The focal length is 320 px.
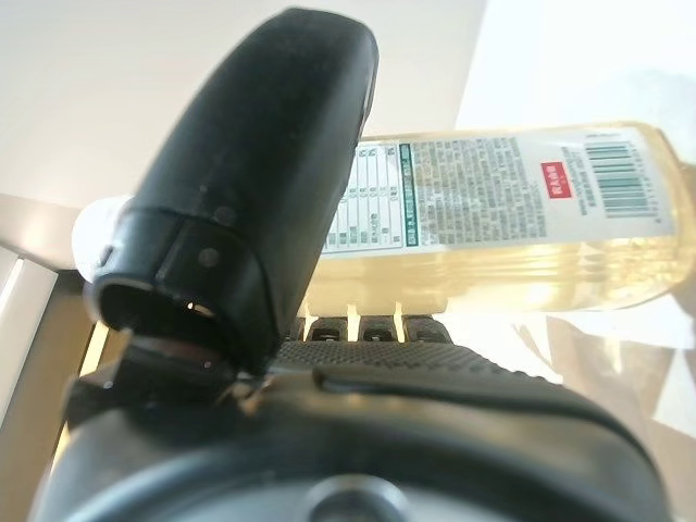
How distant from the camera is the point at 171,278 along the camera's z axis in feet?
0.166

